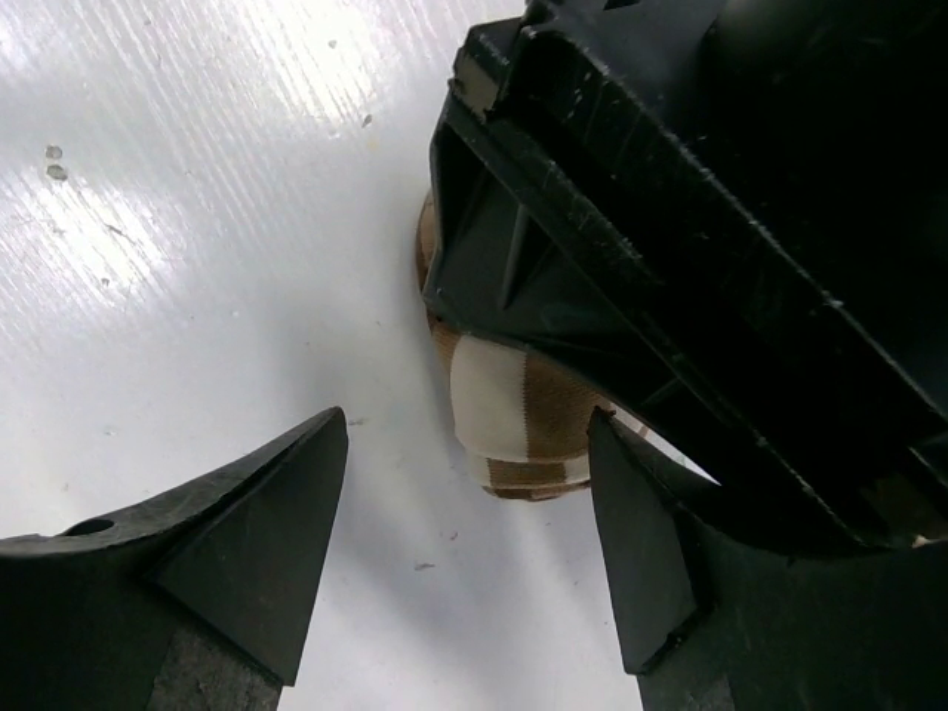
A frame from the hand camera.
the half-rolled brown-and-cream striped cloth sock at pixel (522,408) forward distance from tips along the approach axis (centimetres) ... 0.5
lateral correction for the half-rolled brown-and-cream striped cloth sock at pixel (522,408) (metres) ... right: 0.015
